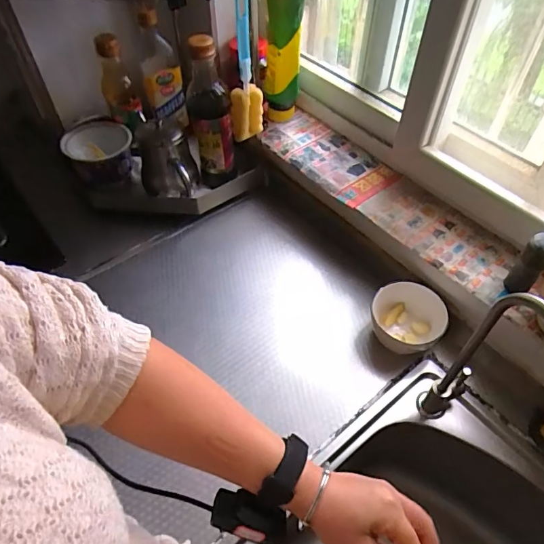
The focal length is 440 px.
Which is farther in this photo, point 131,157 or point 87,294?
point 131,157

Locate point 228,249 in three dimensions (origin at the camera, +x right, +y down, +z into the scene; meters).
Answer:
(-0.081, -0.041, 0.826)

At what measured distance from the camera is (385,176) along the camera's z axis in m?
0.773

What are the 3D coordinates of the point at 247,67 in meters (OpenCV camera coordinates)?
(-0.037, -0.316, 0.691)

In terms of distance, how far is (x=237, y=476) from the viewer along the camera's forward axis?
14.71 inches

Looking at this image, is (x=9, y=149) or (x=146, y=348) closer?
(x=146, y=348)

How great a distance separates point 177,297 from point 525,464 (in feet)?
1.892

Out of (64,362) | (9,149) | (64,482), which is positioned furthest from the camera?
(9,149)

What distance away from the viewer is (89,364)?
301mm

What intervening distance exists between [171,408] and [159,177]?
54.5cm

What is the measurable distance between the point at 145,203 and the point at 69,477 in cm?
66.7

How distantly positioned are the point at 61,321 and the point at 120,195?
2.113ft

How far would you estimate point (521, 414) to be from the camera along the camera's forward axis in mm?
636

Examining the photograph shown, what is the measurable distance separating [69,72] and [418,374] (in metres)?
1.015

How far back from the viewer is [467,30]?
577 millimetres

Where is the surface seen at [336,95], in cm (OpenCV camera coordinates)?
(12.1, -32.6, 82.2)

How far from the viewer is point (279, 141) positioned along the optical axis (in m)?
0.839

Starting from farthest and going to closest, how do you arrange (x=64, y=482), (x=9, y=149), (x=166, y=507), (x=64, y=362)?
1. (x=9, y=149)
2. (x=166, y=507)
3. (x=64, y=362)
4. (x=64, y=482)

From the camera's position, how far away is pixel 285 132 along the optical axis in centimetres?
85.8

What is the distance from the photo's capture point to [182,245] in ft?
2.752

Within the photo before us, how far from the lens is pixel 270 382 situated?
0.654m

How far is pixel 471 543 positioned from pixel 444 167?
0.600m

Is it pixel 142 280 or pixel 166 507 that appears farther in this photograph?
pixel 142 280
